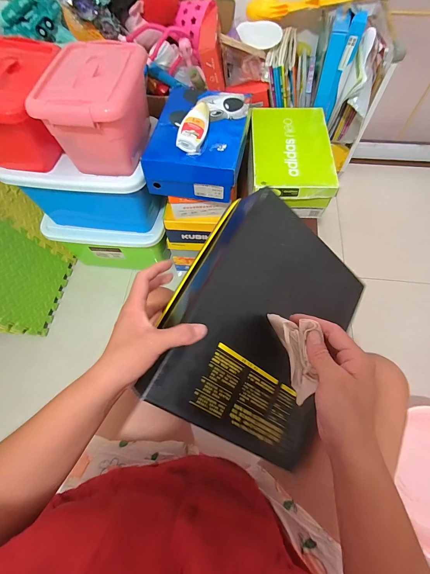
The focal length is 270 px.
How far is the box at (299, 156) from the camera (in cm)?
71.3
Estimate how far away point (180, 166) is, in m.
0.62
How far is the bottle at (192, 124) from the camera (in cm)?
61.0
